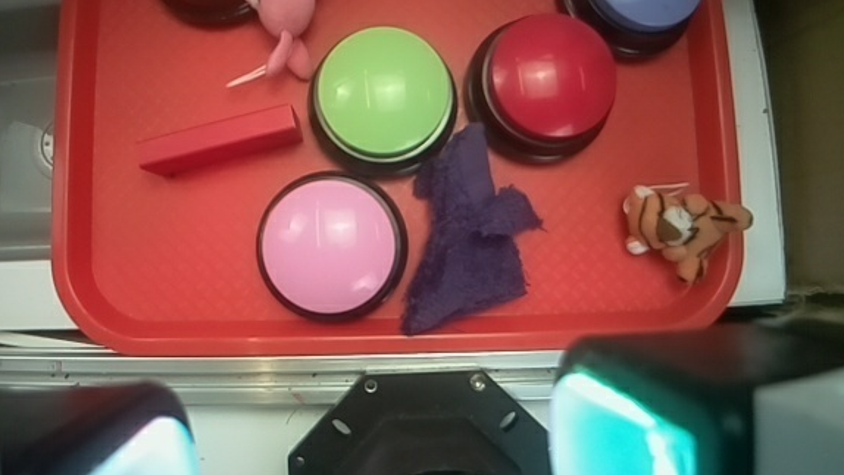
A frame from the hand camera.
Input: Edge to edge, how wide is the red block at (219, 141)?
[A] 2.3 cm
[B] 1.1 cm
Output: A
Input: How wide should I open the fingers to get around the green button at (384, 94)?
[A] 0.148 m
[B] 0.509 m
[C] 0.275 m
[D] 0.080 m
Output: D
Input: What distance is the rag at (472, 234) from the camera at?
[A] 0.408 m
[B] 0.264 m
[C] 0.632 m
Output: B
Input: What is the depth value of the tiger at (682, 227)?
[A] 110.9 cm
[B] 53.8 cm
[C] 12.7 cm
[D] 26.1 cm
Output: D
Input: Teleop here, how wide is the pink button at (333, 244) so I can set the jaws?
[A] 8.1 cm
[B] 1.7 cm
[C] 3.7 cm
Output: A
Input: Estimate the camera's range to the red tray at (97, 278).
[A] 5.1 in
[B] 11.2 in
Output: B
